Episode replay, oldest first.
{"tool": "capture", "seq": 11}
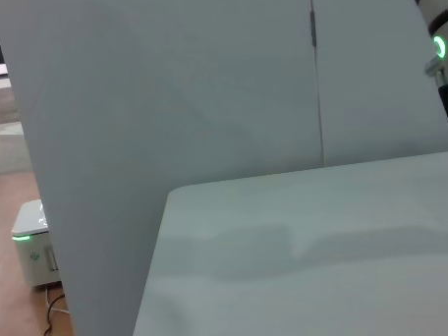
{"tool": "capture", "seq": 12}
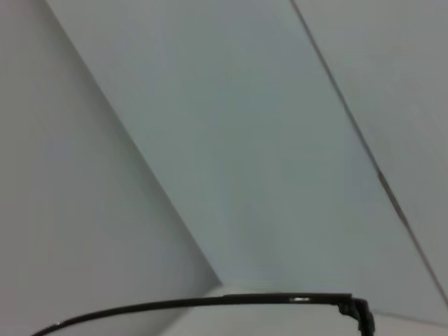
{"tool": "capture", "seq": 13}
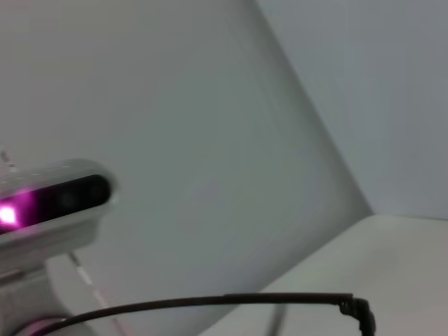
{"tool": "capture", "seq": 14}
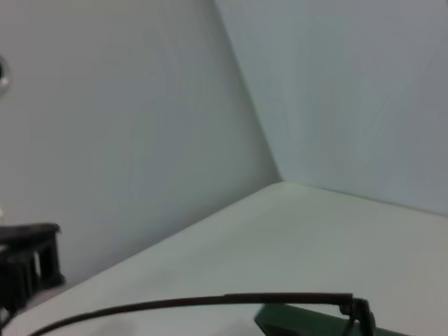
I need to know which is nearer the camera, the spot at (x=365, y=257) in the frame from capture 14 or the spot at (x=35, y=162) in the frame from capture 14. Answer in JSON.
{"result": "spot at (x=365, y=257) in the frame from capture 14"}
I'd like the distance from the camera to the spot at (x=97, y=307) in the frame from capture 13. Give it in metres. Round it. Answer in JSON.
{"result_m": 0.69}
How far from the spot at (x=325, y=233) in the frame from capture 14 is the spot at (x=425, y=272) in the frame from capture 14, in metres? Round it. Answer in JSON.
{"result_m": 0.16}
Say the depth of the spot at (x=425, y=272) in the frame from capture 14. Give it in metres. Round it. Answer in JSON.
{"result_m": 0.54}
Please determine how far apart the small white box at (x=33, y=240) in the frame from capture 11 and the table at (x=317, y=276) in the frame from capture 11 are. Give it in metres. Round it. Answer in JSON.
{"result_m": 1.68}
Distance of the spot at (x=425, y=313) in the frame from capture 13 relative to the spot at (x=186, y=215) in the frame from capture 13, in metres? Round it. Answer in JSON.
{"result_m": 0.31}
